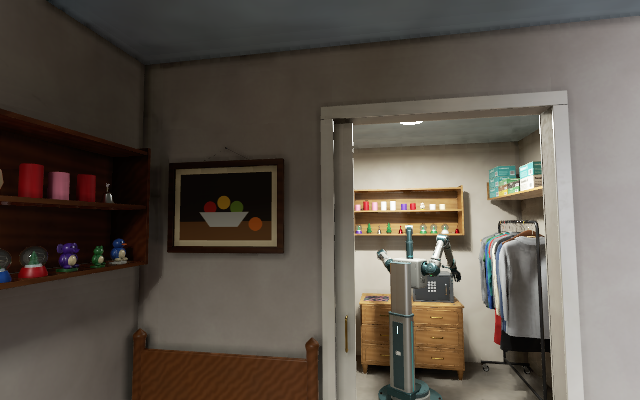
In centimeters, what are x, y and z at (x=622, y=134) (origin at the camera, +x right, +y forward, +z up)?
(131.4, 152.6, 28.5)

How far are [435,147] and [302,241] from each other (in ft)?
9.377

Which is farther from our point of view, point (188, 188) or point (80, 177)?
point (188, 188)

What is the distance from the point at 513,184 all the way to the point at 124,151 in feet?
9.993

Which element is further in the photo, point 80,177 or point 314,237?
point 314,237

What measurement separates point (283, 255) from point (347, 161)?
575 millimetres

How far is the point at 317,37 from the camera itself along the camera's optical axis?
5.598ft

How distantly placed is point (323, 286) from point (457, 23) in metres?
1.369

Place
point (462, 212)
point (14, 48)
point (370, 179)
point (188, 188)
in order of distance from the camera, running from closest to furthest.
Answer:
point (14, 48), point (188, 188), point (462, 212), point (370, 179)

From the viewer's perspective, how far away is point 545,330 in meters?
2.780

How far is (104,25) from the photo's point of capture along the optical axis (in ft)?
5.217

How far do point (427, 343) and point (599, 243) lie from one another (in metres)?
2.311

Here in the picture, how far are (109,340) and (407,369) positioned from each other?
7.248ft

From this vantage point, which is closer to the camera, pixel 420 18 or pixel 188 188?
pixel 420 18

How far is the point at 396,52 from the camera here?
1730 mm

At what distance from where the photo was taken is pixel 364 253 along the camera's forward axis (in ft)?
13.654

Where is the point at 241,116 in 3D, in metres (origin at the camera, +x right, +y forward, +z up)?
(-0.415, 1.859, 0.442)

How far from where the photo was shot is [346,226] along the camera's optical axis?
176.3cm

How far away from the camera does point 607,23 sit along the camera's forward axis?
5.135 ft

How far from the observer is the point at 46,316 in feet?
4.547

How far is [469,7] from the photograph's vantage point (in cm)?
147.7

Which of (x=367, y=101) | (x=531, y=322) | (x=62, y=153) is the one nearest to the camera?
(x=62, y=153)

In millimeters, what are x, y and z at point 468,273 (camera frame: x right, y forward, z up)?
(1664, 3938, -824)
